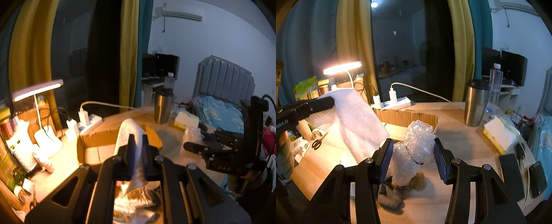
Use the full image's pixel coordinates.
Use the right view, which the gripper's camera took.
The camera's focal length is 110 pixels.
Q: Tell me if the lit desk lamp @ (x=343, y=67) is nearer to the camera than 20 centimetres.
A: no
